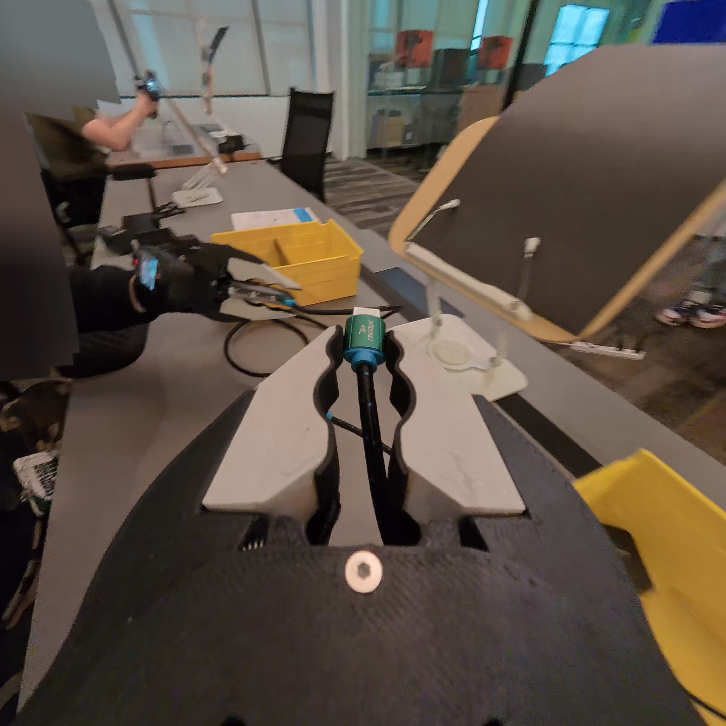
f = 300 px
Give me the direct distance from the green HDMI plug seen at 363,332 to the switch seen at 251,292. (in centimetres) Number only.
30.8
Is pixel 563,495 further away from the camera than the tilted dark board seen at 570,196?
No.
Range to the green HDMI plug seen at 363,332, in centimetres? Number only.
13.1
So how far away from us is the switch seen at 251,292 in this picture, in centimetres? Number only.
39.2
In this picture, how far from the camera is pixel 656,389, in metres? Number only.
1.432
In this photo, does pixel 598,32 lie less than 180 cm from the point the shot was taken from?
No.
